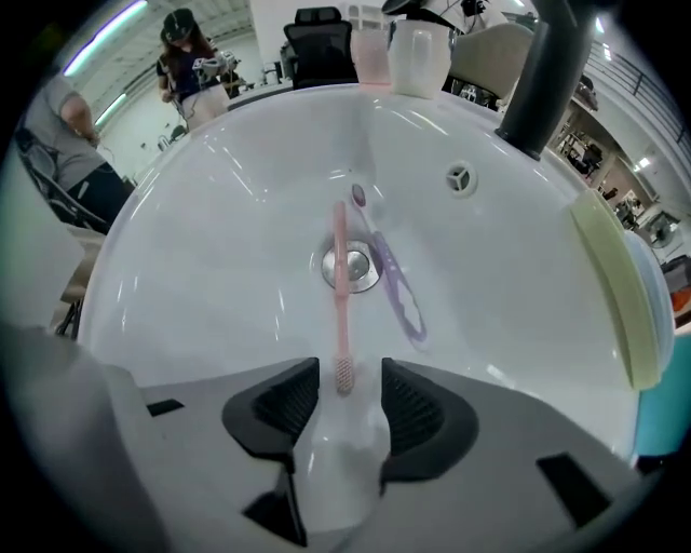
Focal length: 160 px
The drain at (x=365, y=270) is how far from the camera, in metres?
0.17 metres
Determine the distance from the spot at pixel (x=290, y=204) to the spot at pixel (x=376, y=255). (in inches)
5 inches
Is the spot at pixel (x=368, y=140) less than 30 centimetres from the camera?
yes
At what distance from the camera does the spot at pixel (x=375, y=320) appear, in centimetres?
15 centimetres
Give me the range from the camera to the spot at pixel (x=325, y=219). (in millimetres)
188 millimetres
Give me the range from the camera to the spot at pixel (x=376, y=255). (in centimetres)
17 centimetres
